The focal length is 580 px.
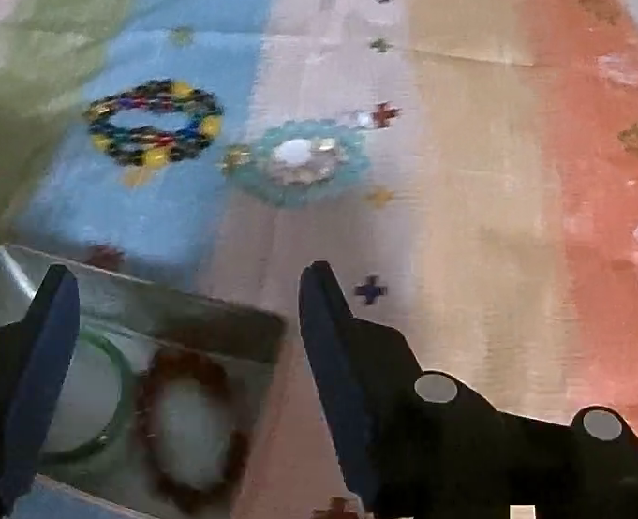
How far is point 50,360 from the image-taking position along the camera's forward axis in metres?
0.100

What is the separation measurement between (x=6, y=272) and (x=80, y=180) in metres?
0.098

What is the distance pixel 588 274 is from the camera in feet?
1.005

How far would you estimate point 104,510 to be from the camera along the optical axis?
23.5 centimetres

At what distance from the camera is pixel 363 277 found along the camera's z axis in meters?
0.300

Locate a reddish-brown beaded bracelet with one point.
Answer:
[200,431]

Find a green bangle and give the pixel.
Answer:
[118,379]

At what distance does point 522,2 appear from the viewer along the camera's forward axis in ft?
1.332

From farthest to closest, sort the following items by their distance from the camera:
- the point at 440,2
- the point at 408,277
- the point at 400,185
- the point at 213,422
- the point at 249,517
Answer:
1. the point at 440,2
2. the point at 400,185
3. the point at 408,277
4. the point at 213,422
5. the point at 249,517

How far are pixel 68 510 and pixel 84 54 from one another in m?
0.307

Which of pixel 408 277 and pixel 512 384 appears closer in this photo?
pixel 512 384

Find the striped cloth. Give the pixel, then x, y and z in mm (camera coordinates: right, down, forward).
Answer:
[622,112], at (219, -89, 359)

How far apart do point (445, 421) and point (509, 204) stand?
0.858ft

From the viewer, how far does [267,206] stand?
318mm

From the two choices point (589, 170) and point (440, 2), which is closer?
point (589, 170)

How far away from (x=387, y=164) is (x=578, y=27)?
216 millimetres

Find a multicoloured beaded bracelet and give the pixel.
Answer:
(155, 126)

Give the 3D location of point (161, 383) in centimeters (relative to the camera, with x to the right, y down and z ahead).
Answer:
(-7.3, 6.2, 26.8)

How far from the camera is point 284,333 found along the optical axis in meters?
0.227

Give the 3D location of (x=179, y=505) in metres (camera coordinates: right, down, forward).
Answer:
(-0.057, 0.115, 0.242)

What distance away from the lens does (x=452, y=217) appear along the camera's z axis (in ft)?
1.043

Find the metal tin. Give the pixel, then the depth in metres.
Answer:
[257,328], 0.235 metres
